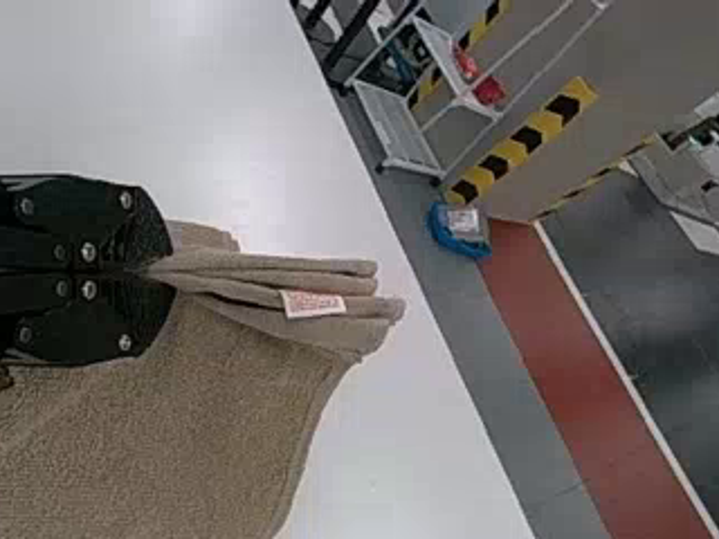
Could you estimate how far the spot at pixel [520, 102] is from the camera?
approx. 7.2 feet
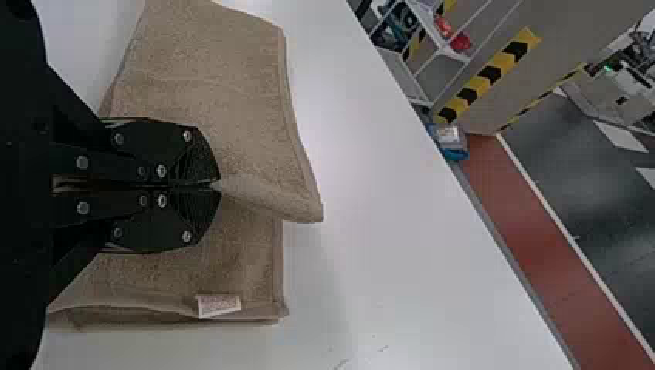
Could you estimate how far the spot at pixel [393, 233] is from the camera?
approx. 1.3 feet
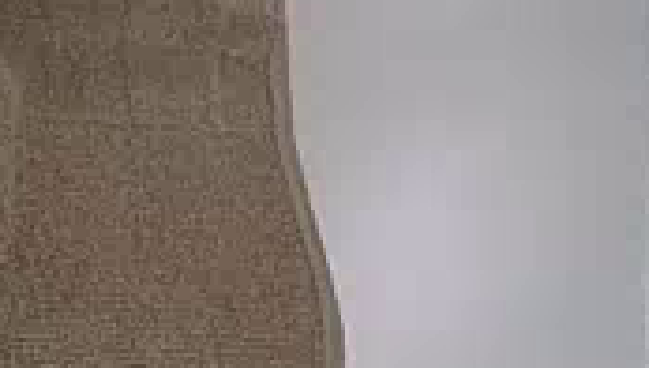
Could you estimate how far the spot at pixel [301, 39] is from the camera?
approx. 1.2 feet
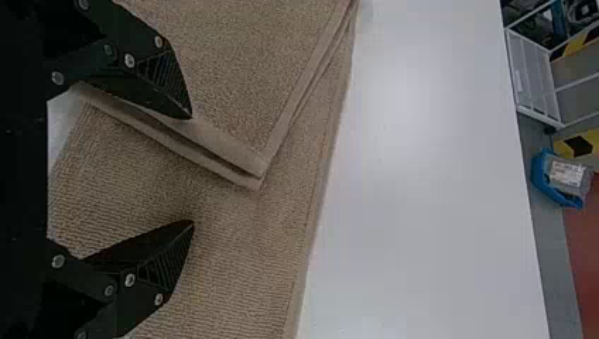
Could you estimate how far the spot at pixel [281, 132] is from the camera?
approx. 0.7 feet
